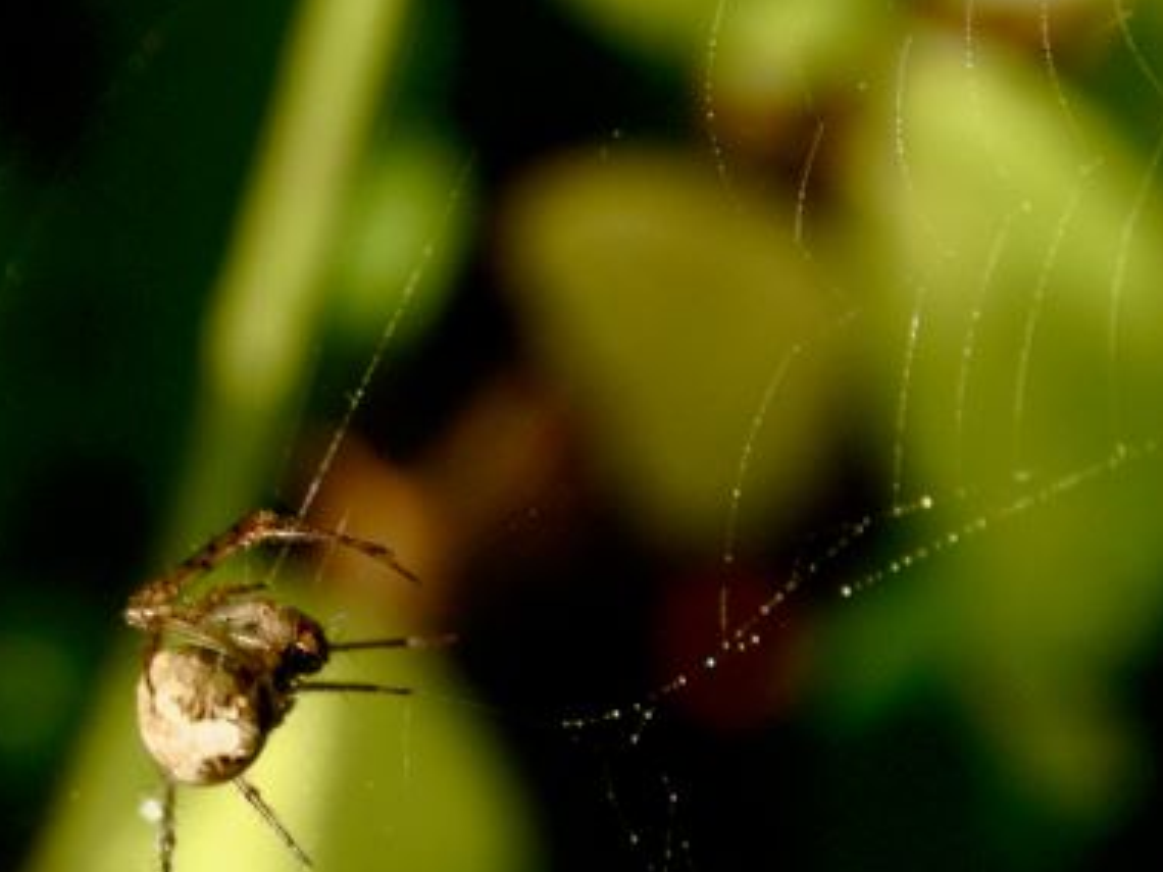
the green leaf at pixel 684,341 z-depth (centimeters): 10
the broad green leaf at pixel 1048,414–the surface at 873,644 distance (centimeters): 1
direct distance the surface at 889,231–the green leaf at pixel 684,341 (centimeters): 1
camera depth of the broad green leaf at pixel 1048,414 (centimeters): 10
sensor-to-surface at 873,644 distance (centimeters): 10
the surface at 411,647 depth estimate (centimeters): 11
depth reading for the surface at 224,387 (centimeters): 11
